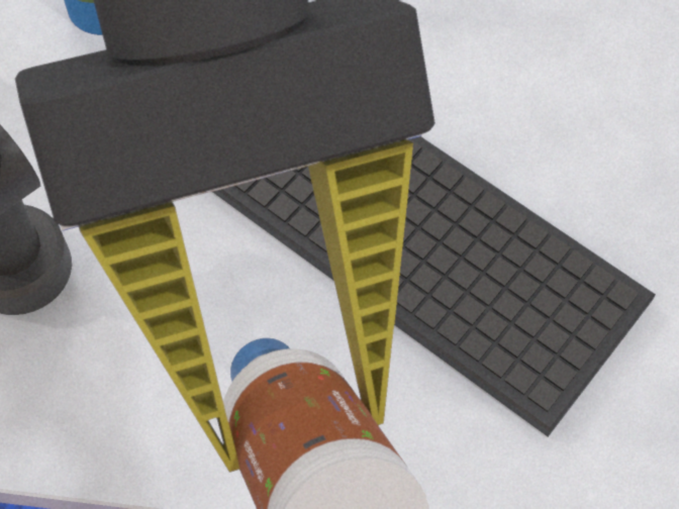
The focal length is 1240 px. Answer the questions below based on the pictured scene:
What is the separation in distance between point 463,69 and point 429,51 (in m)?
0.031

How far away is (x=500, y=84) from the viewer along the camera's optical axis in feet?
3.130

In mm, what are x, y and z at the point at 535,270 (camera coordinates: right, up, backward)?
(137, -11, -861)

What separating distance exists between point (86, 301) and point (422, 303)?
236 mm

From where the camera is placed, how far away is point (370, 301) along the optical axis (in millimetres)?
465

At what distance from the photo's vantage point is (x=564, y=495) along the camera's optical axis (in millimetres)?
805

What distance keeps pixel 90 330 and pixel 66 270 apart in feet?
0.150

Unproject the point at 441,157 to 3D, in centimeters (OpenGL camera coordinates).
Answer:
(7.5, 7.2, -90.8)

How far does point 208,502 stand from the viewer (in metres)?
0.804

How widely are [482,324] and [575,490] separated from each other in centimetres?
12.6

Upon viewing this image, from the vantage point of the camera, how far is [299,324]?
0.862 m

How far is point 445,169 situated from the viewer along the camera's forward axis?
0.899 m

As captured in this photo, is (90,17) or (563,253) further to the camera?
(90,17)

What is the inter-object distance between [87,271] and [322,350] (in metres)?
0.178

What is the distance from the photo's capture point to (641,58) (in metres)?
0.965

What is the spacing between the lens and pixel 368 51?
410 millimetres

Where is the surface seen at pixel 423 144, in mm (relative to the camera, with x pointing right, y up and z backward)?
(62, 81, -913)

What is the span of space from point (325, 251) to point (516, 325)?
14.3 centimetres

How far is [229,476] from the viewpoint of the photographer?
812mm
